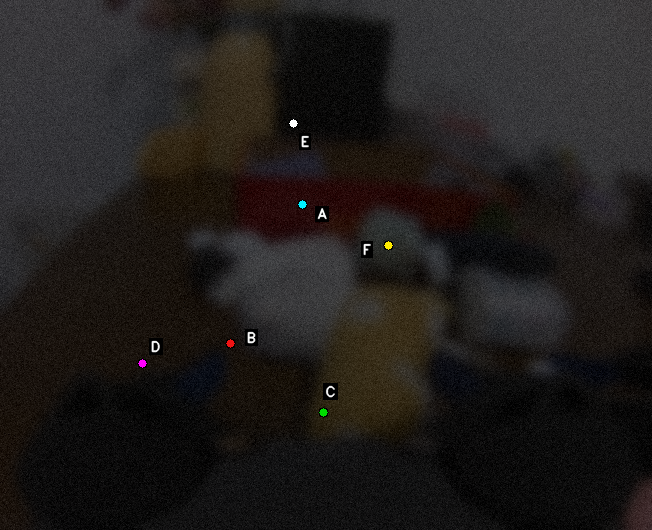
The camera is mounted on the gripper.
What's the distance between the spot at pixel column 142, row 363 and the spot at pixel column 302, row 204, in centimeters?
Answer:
~19.3 cm
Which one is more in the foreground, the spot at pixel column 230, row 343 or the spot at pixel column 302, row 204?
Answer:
The spot at pixel column 230, row 343, it seems.
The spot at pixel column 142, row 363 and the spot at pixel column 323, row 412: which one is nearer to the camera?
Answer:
The spot at pixel column 323, row 412 sits closer.
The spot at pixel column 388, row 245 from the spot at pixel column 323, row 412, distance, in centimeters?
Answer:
They're about 16.1 cm apart.
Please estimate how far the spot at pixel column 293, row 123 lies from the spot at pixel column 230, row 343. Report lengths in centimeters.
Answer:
That's roughly 54.4 cm.
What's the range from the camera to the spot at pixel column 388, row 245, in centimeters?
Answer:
Estimated at 25.3 cm.
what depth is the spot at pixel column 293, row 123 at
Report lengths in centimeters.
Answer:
It's 61.8 cm away.
